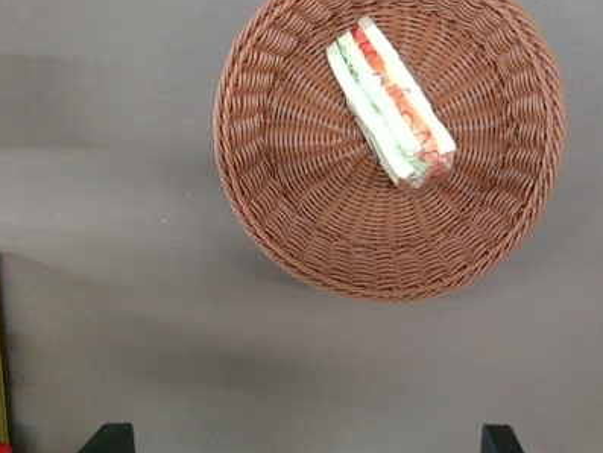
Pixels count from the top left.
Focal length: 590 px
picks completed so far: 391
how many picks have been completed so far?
391 picks
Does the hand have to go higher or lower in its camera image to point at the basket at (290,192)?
up
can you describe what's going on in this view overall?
a round brown woven basket sits on a plain grey surface, with a sandwich in clear wrapping inside it. two dark gripper tips poke in at the bottom edge, and there's a bit of something yellow and red at the lower left.
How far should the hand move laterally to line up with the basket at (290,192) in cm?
4.7 left
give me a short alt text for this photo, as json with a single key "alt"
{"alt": "a wrapped sandwich in a round brown wicker basket on a plain grey surface"}
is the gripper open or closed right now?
open, with its tips wide apart
